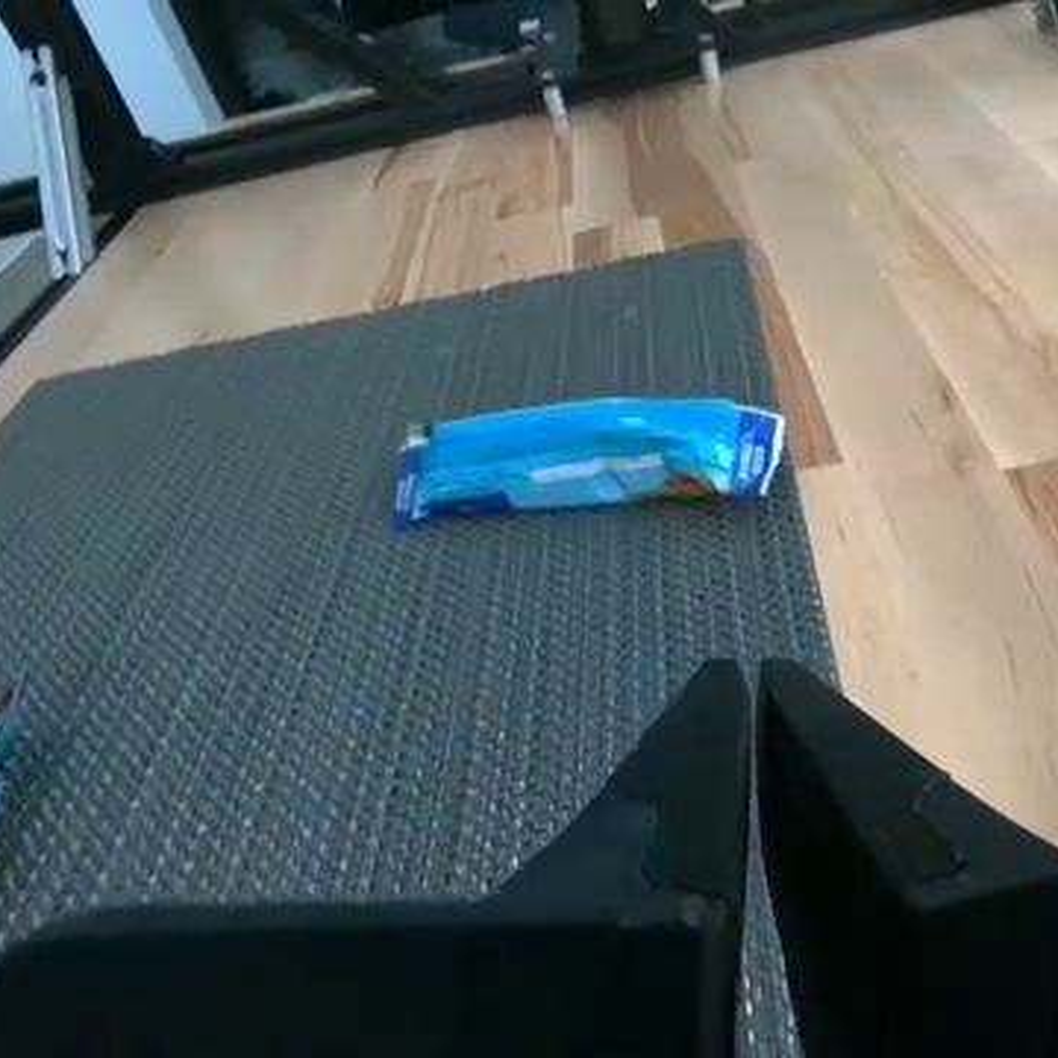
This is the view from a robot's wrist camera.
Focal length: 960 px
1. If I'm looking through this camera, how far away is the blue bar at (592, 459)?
approx. 30.2 centimetres
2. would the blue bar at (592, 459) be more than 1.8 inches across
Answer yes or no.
no
